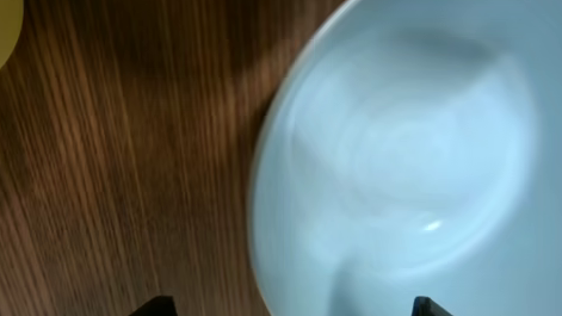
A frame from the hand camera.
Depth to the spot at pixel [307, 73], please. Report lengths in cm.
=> Around 12 cm
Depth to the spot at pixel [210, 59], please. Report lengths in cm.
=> Around 12 cm
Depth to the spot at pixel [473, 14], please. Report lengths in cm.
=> Around 13 cm
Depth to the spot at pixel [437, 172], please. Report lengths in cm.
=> Around 14 cm
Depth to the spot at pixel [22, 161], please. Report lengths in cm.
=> Around 12 cm
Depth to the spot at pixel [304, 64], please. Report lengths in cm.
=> Around 12 cm
